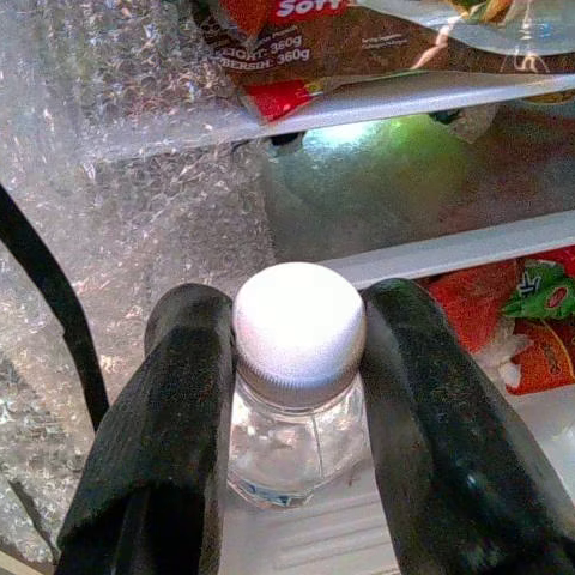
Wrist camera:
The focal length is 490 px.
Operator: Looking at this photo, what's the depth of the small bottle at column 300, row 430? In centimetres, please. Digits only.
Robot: 10.3
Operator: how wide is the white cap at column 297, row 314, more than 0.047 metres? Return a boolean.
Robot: false
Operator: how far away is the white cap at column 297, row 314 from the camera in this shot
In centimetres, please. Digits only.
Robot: 9.0
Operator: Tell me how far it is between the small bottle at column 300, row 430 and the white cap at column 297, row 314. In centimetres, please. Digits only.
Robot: 2.9
